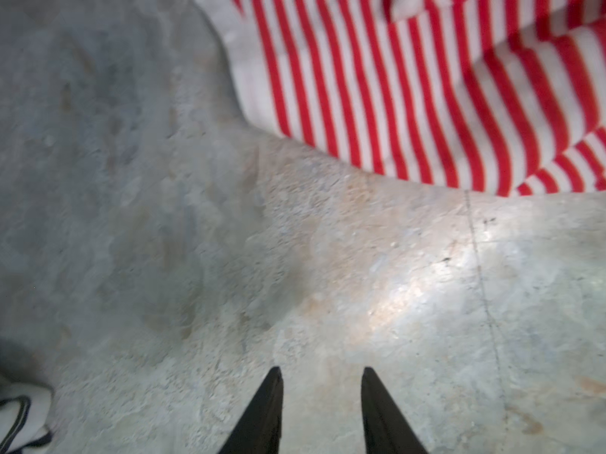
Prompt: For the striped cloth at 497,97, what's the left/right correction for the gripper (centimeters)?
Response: Should be 8.8 centimeters right.

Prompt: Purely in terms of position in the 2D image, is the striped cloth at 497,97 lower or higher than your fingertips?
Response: In the 2D image, the striped cloth at 497,97 appears higher than the fingertips.

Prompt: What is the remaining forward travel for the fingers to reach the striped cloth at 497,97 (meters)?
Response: 0.078 meters.

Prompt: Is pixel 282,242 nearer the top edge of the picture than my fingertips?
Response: Yes.

